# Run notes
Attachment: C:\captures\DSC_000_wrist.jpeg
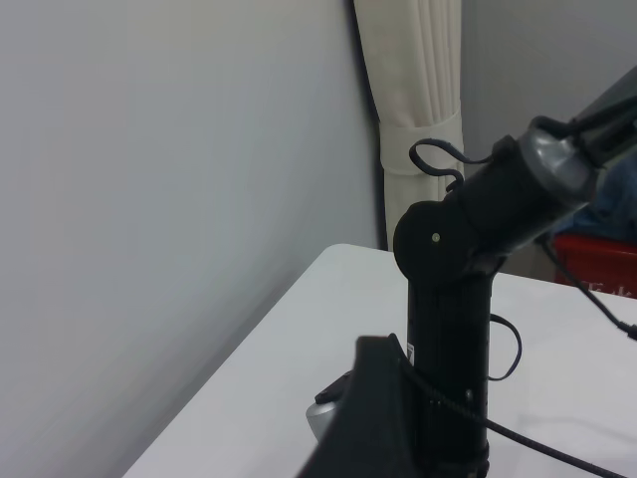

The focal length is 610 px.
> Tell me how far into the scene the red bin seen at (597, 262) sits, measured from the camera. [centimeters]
approx. 183.5cm
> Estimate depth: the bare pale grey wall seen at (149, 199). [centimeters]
approx. 88.7cm
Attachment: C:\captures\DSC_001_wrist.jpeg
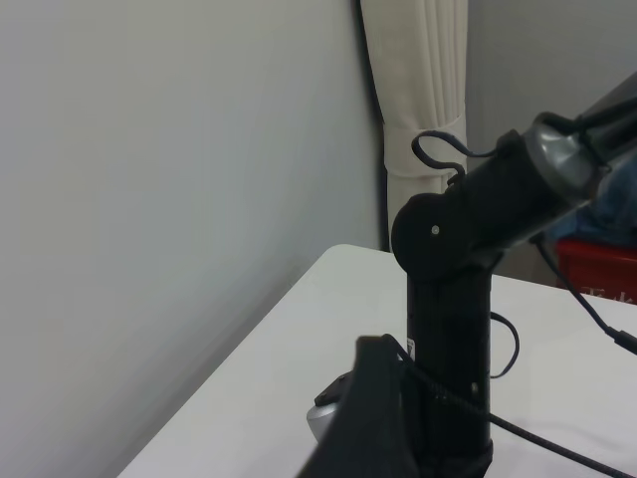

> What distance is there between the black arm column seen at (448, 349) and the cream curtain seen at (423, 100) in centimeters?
approx. 106.2cm
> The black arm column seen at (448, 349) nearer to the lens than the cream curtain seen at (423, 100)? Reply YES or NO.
YES
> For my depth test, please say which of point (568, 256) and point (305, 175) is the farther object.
point (568, 256)
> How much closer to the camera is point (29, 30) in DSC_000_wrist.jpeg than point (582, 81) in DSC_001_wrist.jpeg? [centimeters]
79.3cm
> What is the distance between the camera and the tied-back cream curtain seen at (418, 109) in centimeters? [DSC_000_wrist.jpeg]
approx. 143.2cm
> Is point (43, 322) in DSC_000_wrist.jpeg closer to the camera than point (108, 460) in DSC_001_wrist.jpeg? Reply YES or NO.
YES
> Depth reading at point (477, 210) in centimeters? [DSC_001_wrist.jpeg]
approx. 39.7cm
